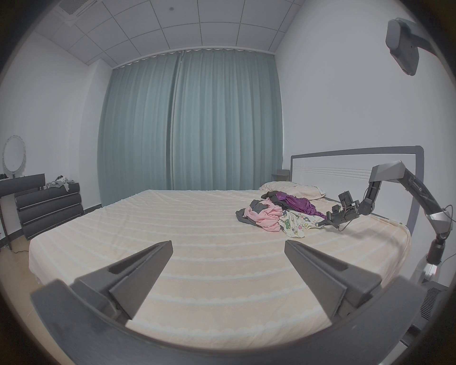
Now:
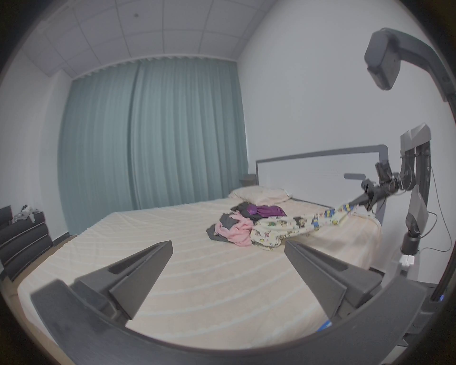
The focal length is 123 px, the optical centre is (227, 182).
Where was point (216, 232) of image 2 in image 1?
[245, 215]
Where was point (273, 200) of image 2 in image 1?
[305, 196]
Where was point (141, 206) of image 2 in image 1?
[175, 187]
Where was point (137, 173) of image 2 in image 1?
[174, 157]
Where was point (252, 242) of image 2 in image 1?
[280, 228]
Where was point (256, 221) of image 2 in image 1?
[285, 209]
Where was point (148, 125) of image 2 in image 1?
[188, 113]
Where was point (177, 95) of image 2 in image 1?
[216, 86]
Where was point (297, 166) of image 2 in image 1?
[334, 163]
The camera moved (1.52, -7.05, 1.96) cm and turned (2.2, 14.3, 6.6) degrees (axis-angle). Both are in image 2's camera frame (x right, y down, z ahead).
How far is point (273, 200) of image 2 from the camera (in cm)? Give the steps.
Match in image 1: (305, 196)
Lens distortion: too large to triangulate
Estimated depth ≈ 111.4 cm
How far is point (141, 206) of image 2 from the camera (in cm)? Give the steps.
Match in image 1: (175, 187)
Lens distortion: too large to triangulate
Estimated depth ≈ 150.1 cm
